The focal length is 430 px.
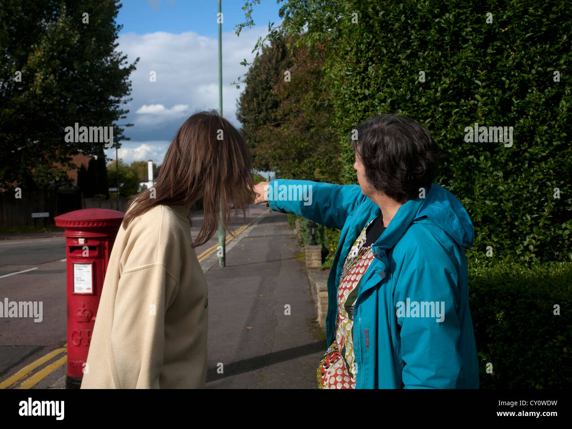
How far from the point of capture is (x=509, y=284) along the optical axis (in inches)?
121

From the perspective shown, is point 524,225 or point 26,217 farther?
point 26,217

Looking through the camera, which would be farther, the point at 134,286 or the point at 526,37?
the point at 526,37

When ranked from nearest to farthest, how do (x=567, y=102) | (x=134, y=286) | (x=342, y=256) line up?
(x=134, y=286), (x=342, y=256), (x=567, y=102)

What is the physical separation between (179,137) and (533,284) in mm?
2735

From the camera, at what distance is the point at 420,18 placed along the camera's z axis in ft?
13.0

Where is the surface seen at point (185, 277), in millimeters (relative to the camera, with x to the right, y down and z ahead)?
(-398, 250, 1686)

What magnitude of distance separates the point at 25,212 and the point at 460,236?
32.5 m

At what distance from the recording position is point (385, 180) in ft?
5.80

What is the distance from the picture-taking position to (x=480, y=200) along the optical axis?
3.93 metres

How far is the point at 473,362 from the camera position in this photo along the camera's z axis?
5.58ft

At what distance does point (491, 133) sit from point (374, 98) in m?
1.11

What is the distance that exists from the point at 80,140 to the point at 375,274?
26.3 metres

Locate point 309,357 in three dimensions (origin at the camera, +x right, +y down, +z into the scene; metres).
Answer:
(0.28, 1.66, 4.96)

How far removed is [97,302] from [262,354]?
199cm

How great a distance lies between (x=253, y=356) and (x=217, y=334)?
0.95 m

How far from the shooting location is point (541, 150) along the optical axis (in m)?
3.83

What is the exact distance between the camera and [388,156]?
175cm

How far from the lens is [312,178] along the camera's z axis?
13.3 meters

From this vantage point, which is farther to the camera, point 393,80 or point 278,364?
point 278,364

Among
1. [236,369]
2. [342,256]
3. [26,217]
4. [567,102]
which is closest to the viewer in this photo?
[342,256]

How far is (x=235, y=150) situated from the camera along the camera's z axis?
1845 mm

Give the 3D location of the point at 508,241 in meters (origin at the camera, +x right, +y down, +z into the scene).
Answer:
(2.05, 0.25, 3.91)
